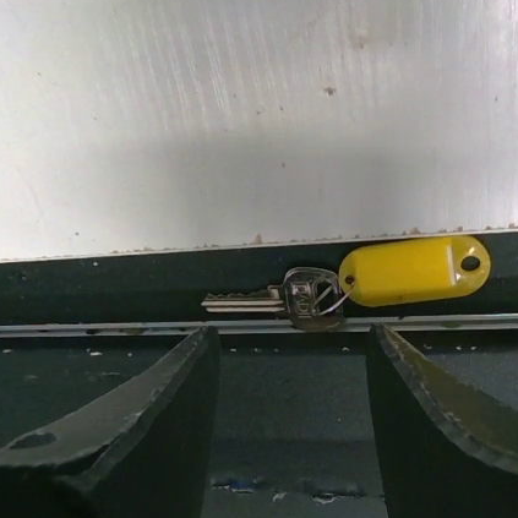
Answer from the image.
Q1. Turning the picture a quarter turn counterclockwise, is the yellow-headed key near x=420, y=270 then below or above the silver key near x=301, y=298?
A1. above

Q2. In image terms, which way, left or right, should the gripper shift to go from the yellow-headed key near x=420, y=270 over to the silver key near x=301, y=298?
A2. left

